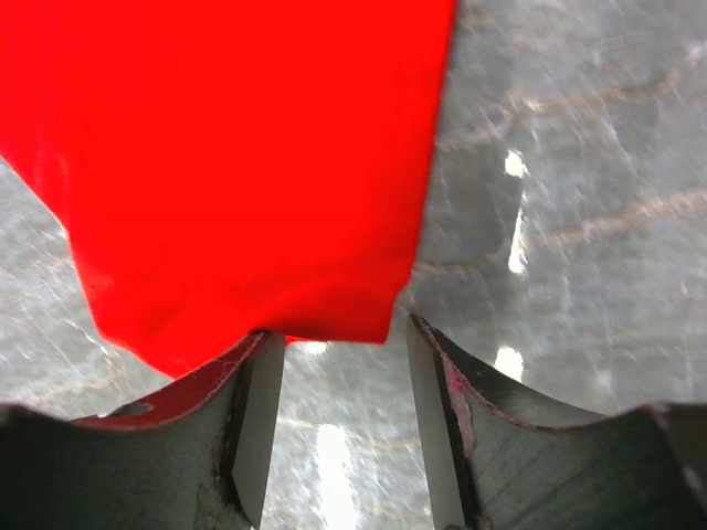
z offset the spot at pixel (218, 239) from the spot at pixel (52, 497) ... 11.4cm.
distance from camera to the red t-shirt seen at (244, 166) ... 14.2cm.
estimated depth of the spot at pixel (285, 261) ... 15.0cm.
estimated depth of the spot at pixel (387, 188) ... 13.7cm.
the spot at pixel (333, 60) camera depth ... 12.7cm.
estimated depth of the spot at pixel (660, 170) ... 12.2cm.
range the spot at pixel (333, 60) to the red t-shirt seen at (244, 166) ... 4.4cm.
